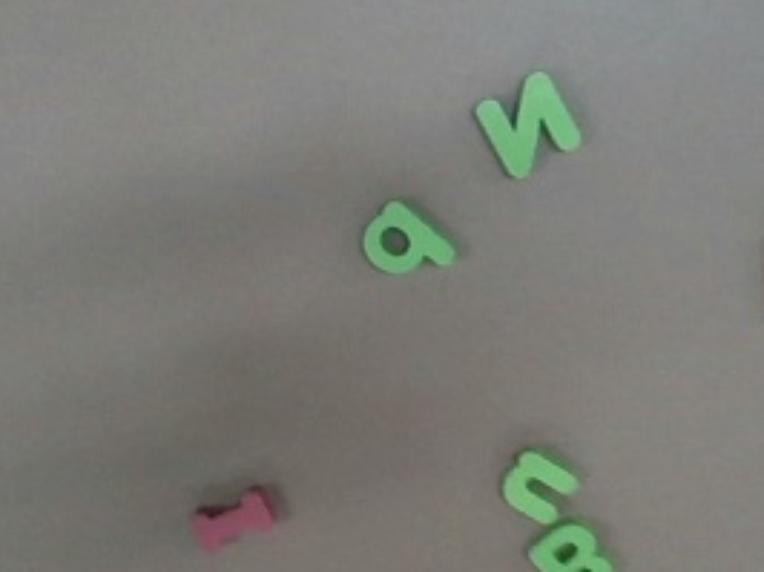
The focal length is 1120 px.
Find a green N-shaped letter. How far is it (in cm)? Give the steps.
Location: (541, 119)
Endpoints: (491, 146), (564, 105)
Size in the image = √((564 − 491)² + (146 − 105)²) = 84 px
Actual size ≈ 3.0 cm
Depth = focal length × actual size ÷ size in the image = 1120 × 3.0 ÷ 84 = 40.0 cm
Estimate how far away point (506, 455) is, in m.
0.433
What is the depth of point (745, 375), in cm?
42.0
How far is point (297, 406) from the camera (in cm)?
43.6
